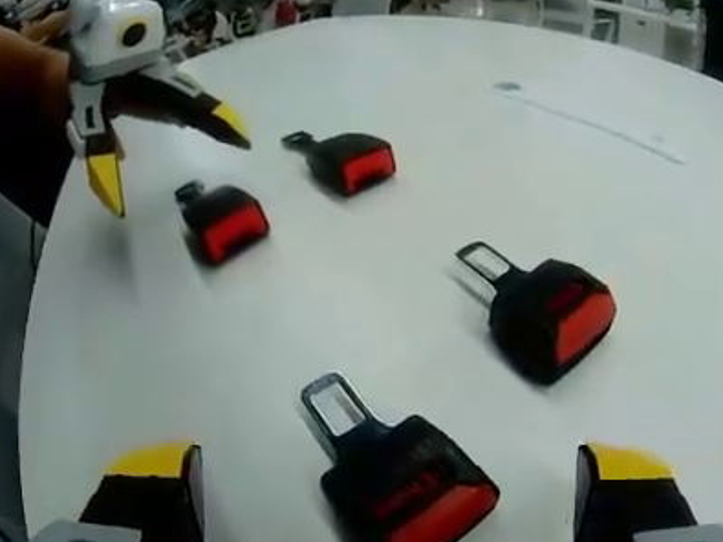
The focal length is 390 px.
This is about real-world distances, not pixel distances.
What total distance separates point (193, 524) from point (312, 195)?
0.266 m

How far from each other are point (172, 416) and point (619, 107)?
1.868ft

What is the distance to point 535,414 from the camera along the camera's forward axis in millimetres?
143

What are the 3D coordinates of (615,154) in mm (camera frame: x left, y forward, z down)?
(-239, 298, -113)

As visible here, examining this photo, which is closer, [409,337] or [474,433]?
[474,433]

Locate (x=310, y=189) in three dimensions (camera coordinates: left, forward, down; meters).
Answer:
(0.043, 0.317, -0.068)

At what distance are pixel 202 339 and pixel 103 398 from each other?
2.95 inches

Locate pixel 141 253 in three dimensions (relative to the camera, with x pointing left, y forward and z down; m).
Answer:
(0.189, 0.296, -0.016)

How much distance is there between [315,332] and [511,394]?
103 mm

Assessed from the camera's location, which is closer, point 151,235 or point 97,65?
point 97,65

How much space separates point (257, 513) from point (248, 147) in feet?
0.898

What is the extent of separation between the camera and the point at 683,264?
18.6cm

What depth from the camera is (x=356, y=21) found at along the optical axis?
1222mm

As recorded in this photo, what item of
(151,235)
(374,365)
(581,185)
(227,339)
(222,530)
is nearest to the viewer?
(222,530)

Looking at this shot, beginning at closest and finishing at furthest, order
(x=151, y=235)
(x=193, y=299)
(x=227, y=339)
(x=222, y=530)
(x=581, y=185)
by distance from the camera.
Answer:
(x=222, y=530), (x=227, y=339), (x=193, y=299), (x=581, y=185), (x=151, y=235)

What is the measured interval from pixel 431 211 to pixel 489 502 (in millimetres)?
198

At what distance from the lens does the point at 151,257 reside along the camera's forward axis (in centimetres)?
28.8

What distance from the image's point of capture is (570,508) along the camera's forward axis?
0.110 meters

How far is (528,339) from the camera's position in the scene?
0.153 metres

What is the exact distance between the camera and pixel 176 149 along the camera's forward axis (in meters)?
0.492

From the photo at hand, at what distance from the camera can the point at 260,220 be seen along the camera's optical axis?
25.9 cm

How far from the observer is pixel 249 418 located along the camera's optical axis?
0.165m

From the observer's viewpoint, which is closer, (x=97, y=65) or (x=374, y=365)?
(x=374, y=365)
